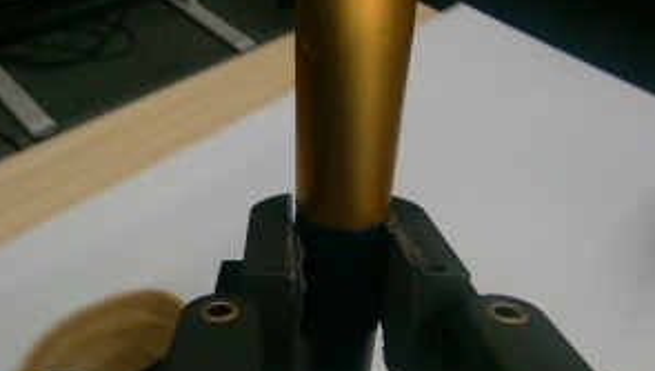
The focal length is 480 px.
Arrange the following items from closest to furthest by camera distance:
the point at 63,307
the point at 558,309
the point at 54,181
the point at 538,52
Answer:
1. the point at 63,307
2. the point at 558,309
3. the point at 54,181
4. the point at 538,52

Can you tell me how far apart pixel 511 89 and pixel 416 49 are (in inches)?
4.17

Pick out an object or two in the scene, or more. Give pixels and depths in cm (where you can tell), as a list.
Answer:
- brush (351, 161): 8.3 cm
- cup (103, 332)

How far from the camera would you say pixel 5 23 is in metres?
1.584

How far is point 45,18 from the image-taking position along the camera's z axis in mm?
1636

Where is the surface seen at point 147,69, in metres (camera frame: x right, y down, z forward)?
(-0.583, -0.373, 1.533)

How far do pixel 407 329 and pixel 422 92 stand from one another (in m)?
0.420

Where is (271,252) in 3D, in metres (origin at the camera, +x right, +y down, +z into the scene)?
(-0.010, 0.012, 0.083)

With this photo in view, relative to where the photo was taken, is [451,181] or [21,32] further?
[21,32]

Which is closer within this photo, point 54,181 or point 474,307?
point 474,307

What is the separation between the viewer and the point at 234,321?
2.65 inches

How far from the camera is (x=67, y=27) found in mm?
1624

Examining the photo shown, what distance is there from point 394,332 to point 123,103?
1489 mm

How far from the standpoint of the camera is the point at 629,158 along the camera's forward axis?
0.456m

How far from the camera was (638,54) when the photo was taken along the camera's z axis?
0.622 m

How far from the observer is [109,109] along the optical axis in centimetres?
138.3

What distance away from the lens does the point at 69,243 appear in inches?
11.79

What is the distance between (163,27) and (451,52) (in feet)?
4.746
